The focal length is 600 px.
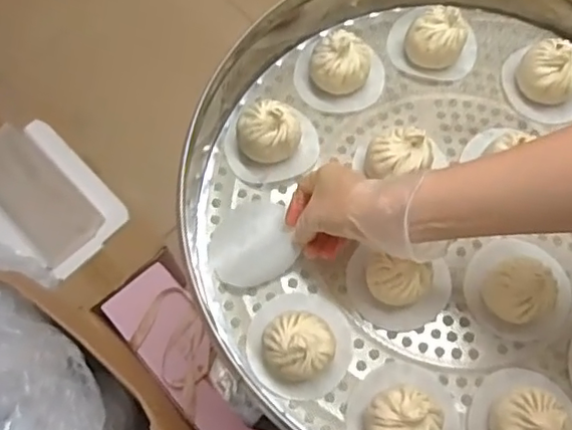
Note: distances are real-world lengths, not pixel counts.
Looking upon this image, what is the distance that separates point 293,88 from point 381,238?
0.819ft

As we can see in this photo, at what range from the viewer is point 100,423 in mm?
669

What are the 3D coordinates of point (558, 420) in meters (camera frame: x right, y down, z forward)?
(0.211, 0.159, 0.461)

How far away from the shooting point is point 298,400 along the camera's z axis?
0.53m

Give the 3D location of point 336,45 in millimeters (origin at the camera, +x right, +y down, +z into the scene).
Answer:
(50, -168, 592)

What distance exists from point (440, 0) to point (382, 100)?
0.471 feet

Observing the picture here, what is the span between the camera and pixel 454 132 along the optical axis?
24.57 inches

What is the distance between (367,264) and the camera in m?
0.55

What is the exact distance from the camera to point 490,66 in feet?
2.10

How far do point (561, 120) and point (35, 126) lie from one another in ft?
2.99

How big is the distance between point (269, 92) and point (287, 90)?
20 mm

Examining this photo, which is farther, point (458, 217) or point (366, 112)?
point (366, 112)

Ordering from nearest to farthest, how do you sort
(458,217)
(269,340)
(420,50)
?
1. (458,217)
2. (269,340)
3. (420,50)

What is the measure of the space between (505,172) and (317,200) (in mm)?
153

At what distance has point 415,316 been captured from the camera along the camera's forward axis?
0.55 metres

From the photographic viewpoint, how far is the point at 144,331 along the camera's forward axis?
1.01m

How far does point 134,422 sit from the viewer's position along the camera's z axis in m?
0.80

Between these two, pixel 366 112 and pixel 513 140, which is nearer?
pixel 513 140

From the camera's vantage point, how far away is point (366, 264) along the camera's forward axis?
546 mm

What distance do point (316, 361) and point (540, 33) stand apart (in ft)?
1.44

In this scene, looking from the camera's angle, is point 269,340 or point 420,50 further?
point 420,50

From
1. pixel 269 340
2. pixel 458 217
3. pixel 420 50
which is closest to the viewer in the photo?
pixel 458 217

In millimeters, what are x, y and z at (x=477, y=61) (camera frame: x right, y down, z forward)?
(206, -165, 642)
